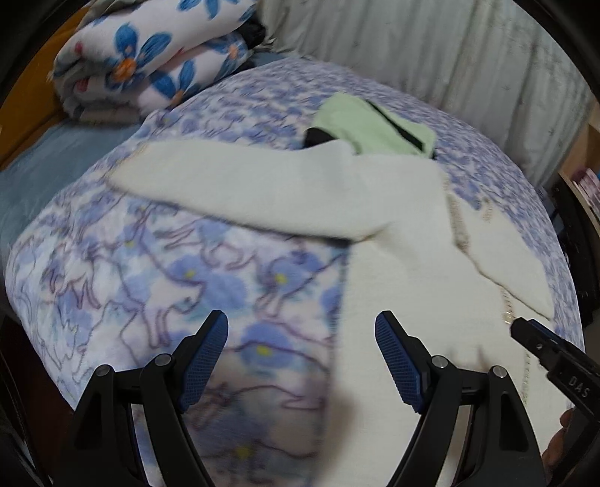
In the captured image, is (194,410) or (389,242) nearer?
(194,410)

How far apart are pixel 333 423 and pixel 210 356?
0.126 meters

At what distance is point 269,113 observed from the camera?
0.467m

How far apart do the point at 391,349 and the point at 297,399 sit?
113 mm

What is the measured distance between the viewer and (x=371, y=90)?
0.756 meters

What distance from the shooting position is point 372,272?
24.9cm

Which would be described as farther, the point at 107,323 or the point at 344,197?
the point at 344,197

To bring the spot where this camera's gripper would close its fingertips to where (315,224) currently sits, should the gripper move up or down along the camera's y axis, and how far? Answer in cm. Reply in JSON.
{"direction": "up", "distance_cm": 6.9}

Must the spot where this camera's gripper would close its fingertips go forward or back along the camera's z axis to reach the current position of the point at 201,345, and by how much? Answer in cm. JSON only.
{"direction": "back", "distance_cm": 5.1}

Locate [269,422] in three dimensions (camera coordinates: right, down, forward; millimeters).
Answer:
(-23, 130, 143)

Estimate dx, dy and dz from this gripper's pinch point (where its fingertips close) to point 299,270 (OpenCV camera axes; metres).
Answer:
(0.001, -0.017, 0.120)

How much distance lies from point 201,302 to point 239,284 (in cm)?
4.3

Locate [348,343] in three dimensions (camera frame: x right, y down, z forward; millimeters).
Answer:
(45, 81, 193)

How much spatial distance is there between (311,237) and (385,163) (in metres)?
0.211

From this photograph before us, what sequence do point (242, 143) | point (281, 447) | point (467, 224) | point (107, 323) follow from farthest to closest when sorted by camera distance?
point (242, 143) → point (467, 224) → point (107, 323) → point (281, 447)

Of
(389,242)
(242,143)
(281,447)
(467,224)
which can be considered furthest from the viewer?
(242,143)

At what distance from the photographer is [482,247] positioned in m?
0.302

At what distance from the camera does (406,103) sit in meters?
0.770

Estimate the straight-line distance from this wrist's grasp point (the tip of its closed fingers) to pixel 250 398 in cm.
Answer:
9.0

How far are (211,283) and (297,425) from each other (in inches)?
5.94

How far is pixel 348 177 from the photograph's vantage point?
307 millimetres

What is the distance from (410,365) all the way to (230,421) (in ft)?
0.473

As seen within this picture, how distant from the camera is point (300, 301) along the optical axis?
22.8cm

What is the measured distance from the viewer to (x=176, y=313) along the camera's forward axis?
0.182 metres

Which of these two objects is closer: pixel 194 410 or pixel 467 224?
pixel 194 410

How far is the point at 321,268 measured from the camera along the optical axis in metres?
0.258

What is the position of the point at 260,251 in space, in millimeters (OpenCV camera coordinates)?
(-43, -3, 253)
